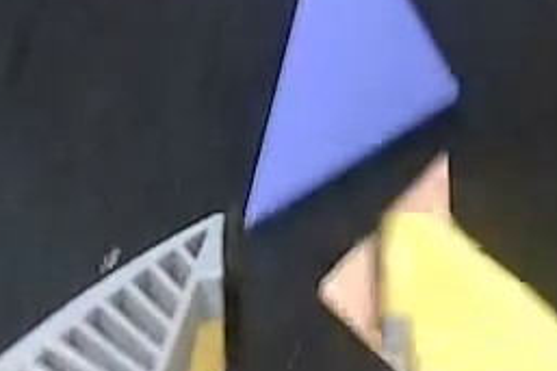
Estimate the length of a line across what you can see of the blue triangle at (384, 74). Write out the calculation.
Actual size ≈ 3.3 cm
Endpoints: (287, 49), (455, 92)
Size in pixels = √((455 - 287)² + (92 - 49)²) = 173 px
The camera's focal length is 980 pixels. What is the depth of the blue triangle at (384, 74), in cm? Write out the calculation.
Depth = focal length · actual size / size in pixels = 980 · 3.3 / 173 = 18.7 cm
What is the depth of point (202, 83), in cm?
18.9
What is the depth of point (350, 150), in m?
0.189
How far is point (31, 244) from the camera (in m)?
0.186
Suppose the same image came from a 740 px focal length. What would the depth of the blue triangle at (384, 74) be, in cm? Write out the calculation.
Depth = focal length · actual size / size in pixels = 740 · 3.3 / 173 = 14.1 cm
